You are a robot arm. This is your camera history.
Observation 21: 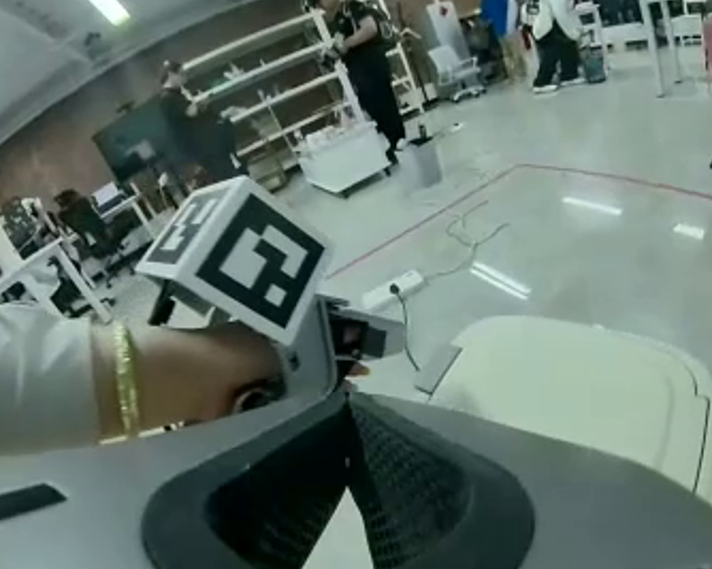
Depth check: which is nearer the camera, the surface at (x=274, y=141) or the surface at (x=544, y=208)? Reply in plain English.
The nearer one is the surface at (x=544, y=208).
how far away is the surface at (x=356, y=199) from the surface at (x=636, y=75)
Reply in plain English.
About 3.0 metres apart.
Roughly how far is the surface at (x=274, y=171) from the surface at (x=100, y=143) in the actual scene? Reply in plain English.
It's about 2.2 metres.
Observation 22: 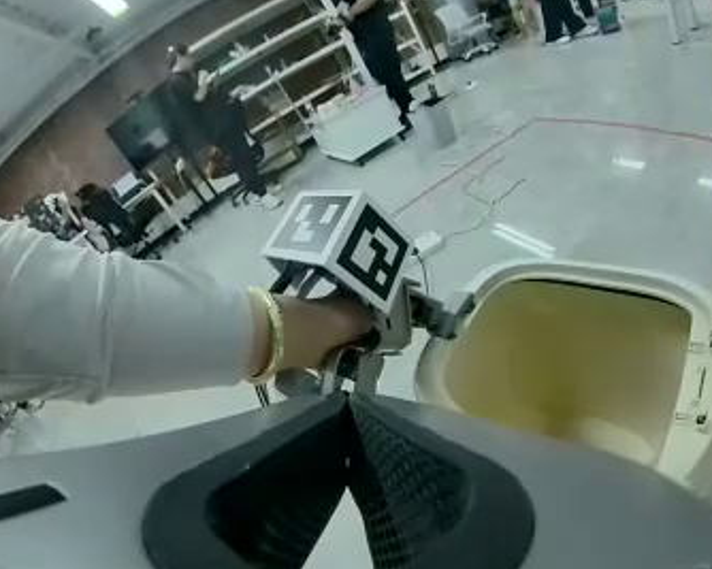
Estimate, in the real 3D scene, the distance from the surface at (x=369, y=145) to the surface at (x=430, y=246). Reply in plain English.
Around 1.4 metres, point to point.
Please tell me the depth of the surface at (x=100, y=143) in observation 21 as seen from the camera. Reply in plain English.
Close to 3.1 metres.
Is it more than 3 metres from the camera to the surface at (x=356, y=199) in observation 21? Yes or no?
No.
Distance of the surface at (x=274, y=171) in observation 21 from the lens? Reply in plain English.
Somewhere near 3.7 metres.
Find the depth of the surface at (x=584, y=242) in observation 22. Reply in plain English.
0.8 metres or so.
